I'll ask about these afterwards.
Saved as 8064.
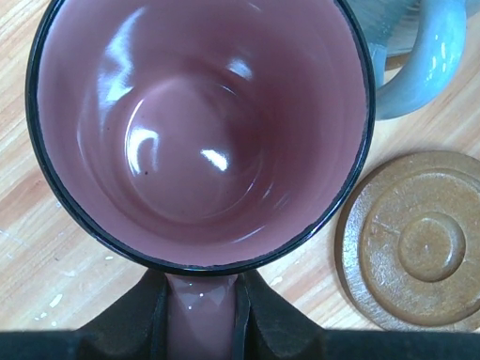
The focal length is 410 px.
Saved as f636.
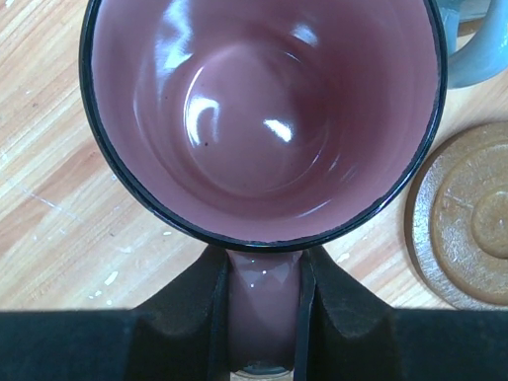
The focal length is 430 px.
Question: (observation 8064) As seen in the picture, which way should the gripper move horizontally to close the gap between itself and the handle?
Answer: right

